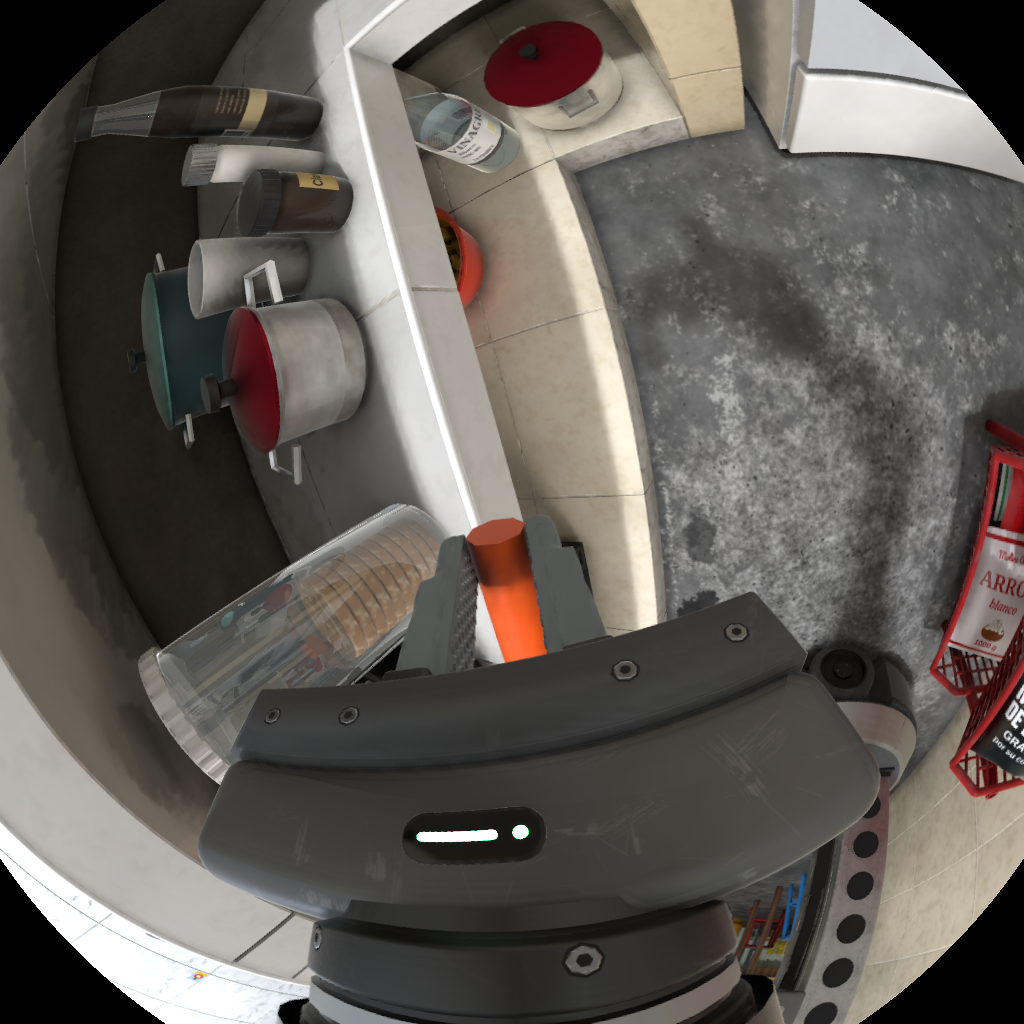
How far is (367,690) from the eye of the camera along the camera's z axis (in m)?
0.063

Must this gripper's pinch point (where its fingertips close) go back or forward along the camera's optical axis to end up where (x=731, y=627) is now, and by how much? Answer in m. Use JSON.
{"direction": "back", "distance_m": 0.097}

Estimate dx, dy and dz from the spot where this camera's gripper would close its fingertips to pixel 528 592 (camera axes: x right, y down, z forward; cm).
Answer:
(1.1, 1.8, -0.7)

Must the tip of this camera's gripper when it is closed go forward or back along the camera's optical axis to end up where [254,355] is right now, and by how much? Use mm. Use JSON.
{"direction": "forward", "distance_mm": 36}

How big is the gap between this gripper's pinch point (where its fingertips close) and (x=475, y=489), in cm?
13.3

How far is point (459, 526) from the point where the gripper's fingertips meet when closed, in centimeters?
14.1

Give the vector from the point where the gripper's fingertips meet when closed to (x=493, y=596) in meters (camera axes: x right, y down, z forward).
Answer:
(-0.003, 0.019, -0.008)

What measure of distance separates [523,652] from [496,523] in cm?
5.7

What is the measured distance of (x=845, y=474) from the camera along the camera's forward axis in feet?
1.591

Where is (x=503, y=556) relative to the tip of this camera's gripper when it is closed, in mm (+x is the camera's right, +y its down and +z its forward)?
(2, 2, -17)

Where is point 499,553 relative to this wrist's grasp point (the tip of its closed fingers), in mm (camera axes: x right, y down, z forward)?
(0, 1, -17)

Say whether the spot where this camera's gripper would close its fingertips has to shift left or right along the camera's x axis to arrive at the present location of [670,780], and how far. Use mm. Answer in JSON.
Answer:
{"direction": "right", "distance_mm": 24}

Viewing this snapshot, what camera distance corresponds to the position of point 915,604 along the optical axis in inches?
17.58

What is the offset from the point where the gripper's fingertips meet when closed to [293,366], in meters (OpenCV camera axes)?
(-0.141, -0.112, 0.055)

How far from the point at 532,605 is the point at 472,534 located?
1.48 inches

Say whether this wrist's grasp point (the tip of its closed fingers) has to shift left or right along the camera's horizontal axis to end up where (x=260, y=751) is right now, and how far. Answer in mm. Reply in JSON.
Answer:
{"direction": "left", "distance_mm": 44}

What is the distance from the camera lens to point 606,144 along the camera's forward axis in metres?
0.398

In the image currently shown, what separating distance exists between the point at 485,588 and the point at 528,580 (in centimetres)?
1.7

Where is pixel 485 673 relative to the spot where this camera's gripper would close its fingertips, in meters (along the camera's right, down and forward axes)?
(0.000, 0.015, -0.090)

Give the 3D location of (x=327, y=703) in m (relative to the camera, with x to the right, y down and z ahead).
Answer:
(-0.037, 0.038, 0.061)
